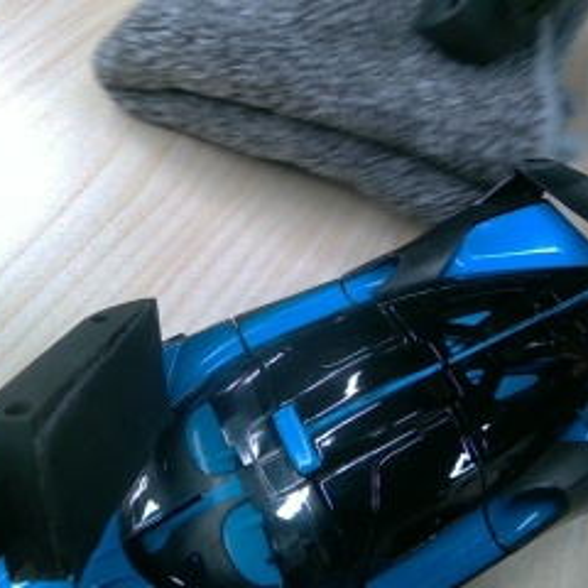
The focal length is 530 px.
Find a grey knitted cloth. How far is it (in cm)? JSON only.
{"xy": [307, 82], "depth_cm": 13.5}
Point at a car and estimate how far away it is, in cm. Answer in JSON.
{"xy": [383, 444], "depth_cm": 8.7}
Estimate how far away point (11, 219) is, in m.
0.149
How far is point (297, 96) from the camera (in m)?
0.136
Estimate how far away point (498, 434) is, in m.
0.091
